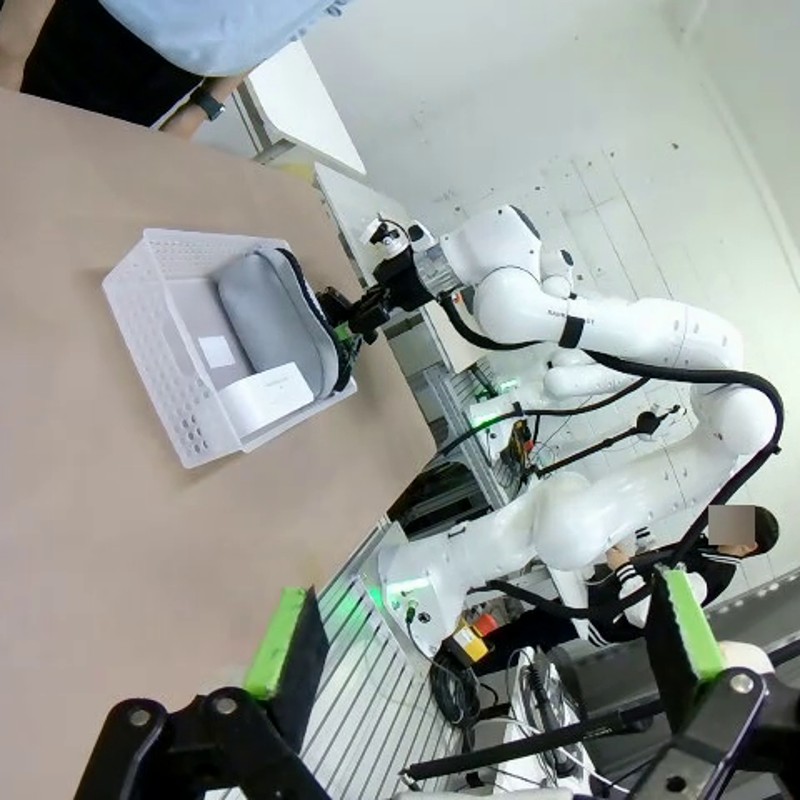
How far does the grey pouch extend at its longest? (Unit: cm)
18.3 centimetres
